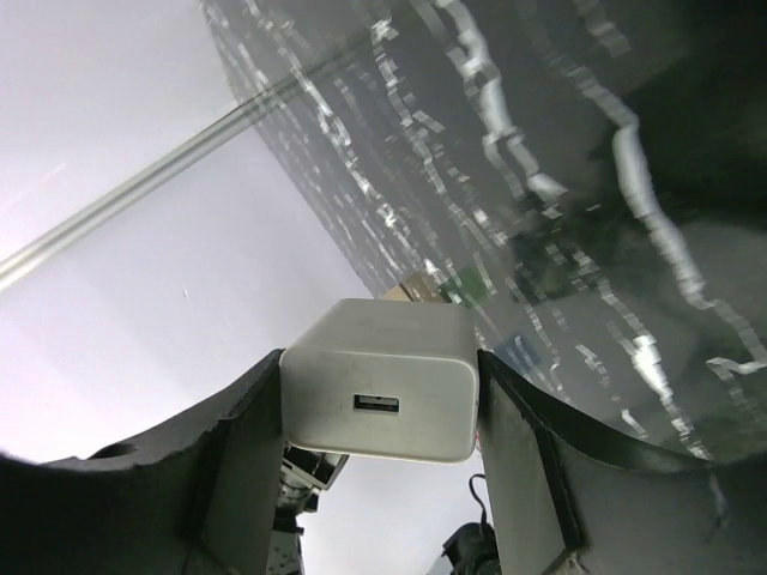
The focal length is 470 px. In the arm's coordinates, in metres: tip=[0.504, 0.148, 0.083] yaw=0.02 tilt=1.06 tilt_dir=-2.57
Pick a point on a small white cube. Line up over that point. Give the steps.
Small white cube: at (379, 380)
Going straight down, the gripper lands at: (437, 316)
Error right in the picture ≈ 0.008 m, after correcting for the viewing angle (in raw pixels, the point is left of the landing spot)
Error up in the picture ≈ 0.032 m, after correcting for the viewing angle (in raw pixels, the point is below the landing spot)
Picture right, in the arm's axes = (cos(yaw), sin(yaw)) = (cos(0.02), sin(0.02)) = (1.000, 0.020)
Picture up, in the arm's axes = (-sin(yaw), cos(yaw)) = (-0.020, 1.000)
Move = error right × picture right + error up × picture up = 0.008 × (1.000, 0.020) + 0.032 × (-0.020, 1.000) = (0.007, 0.032) m
New position = tip + move = (0.504, 0.148) + (0.007, 0.032) = (0.511, 0.180) m
Length of the move = √(0.007² + 0.032²) = 0.033 m
Already lined up (within 0.02 m)? 0.033 ≥ 0.02, so no
